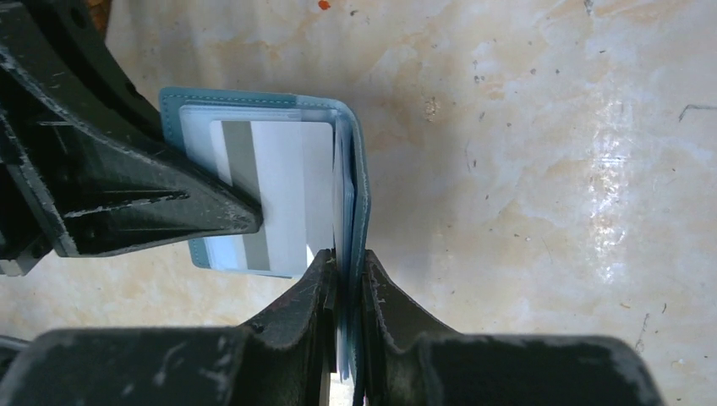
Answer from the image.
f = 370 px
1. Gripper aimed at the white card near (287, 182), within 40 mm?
yes
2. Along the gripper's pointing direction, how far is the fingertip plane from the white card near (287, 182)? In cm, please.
around 3.9 cm
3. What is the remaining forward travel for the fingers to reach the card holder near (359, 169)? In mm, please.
around 8 mm
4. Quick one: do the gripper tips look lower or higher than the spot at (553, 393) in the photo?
higher
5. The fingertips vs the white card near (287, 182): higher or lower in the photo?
lower
